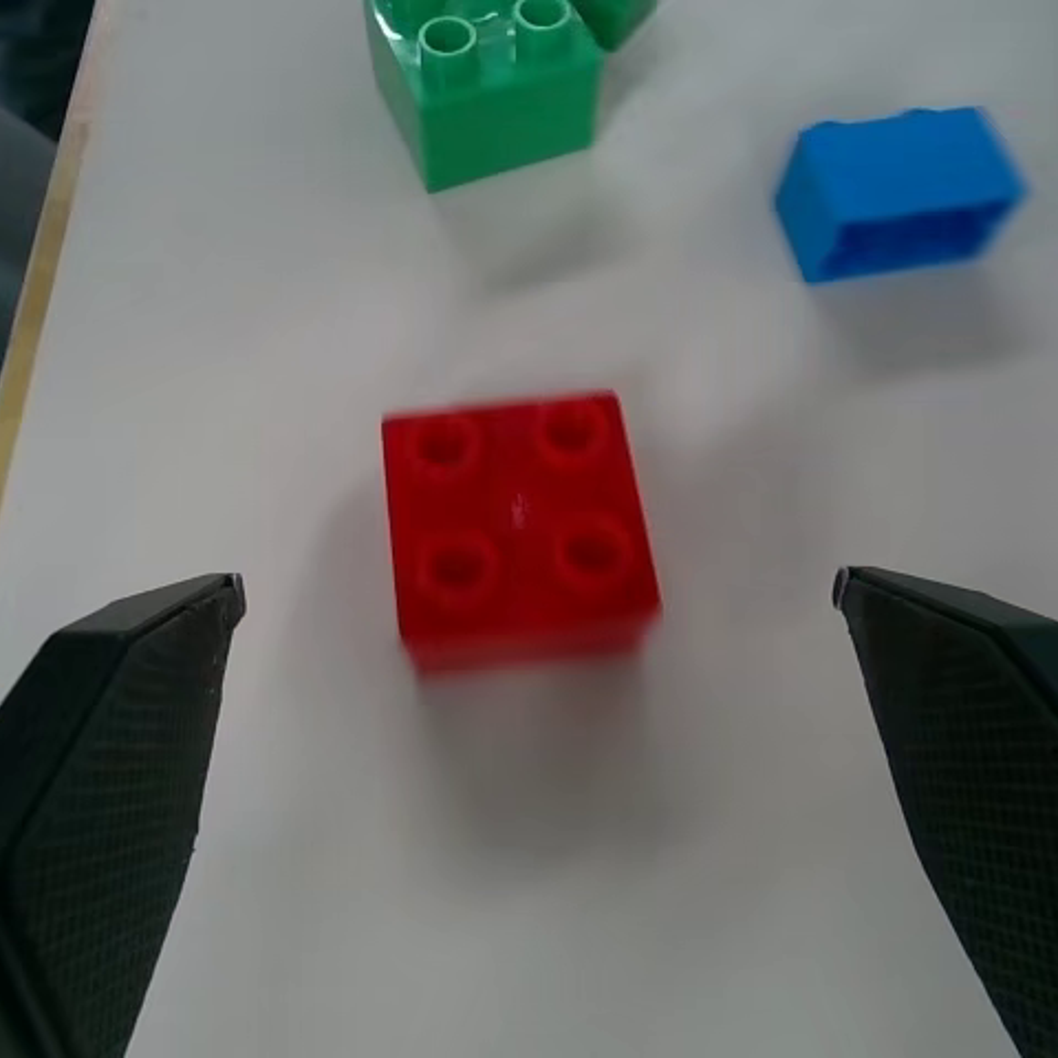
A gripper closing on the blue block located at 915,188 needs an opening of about 2.4 cm.
